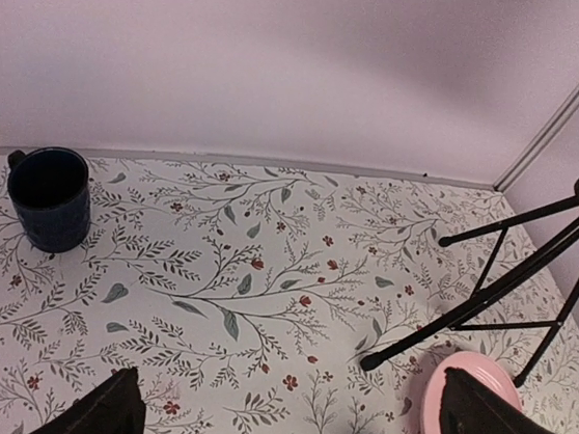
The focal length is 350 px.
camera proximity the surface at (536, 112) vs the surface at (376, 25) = surface at (376, 25)
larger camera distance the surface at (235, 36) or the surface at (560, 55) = surface at (560, 55)
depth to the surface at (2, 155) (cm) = 38.4
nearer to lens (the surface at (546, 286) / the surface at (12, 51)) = surface at (12, 51)
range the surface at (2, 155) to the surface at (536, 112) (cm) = 104.1
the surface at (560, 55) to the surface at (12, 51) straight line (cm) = 94.1
